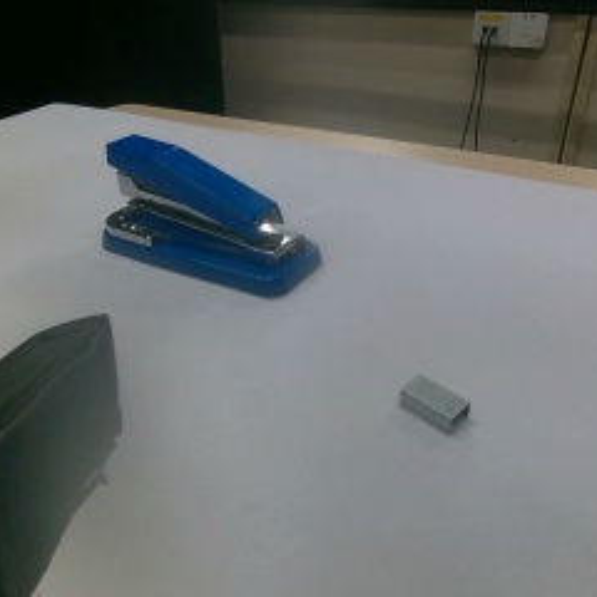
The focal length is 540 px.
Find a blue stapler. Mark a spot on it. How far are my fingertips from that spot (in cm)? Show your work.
Where the fingertips would meet: pixel (365, 329), depth: about 11.2 cm
Blue stapler: pixel (197, 225), depth: about 29.9 cm
Forward = object depth - fingertip depth = 29.9 - 11.2 = 18.7 cm
Right of the fingertips: about -7.8 cm
Down from the fingertips: about -4.7 cm
Distance = sqrt(forward^2 + right^2 + down^2) = sqrt(18.7^2 + (-7.8)^2 + (-4.7)^2) = 20.8 cm
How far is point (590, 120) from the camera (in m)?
1.352
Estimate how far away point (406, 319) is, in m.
0.259
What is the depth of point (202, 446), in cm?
19.8
